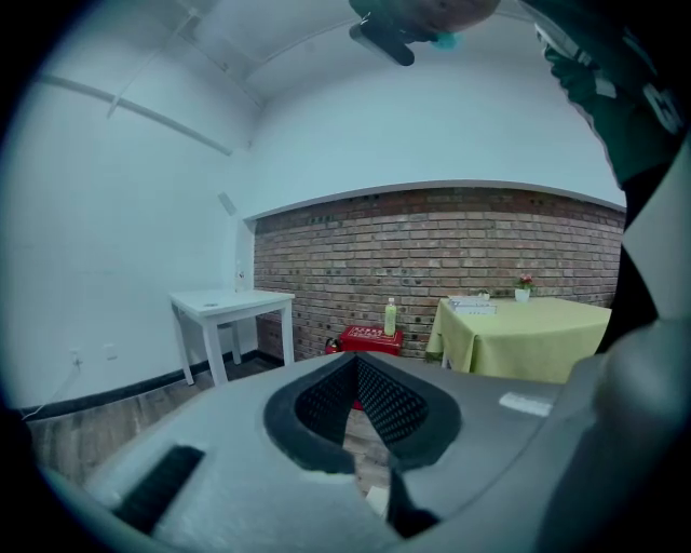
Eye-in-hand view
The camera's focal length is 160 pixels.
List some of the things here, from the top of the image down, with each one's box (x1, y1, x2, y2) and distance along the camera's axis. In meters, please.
- white table: [170, 289, 295, 386], 0.527 m
- white box: [449, 296, 497, 315], 0.554 m
- green bottle: [384, 298, 396, 336], 0.901 m
- red box: [339, 325, 403, 355], 0.881 m

